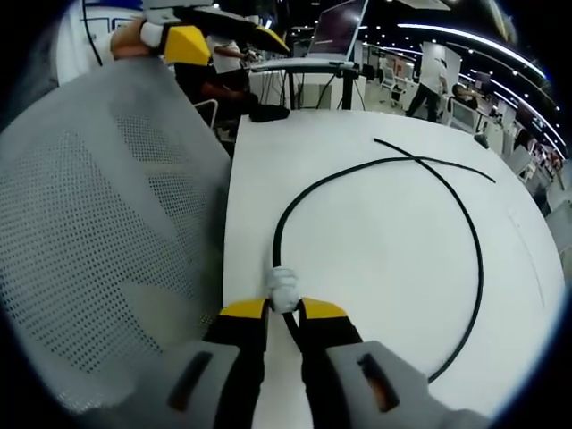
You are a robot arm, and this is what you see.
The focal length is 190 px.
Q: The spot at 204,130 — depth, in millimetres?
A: It's about 256 millimetres away.
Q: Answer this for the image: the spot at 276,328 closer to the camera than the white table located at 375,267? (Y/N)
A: Y
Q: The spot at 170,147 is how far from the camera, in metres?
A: The depth is 0.18 metres.
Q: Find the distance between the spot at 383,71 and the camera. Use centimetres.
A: About 295 centimetres.
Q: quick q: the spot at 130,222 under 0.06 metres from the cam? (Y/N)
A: N
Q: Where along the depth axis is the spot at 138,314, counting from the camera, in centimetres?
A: Looks like 10 centimetres.
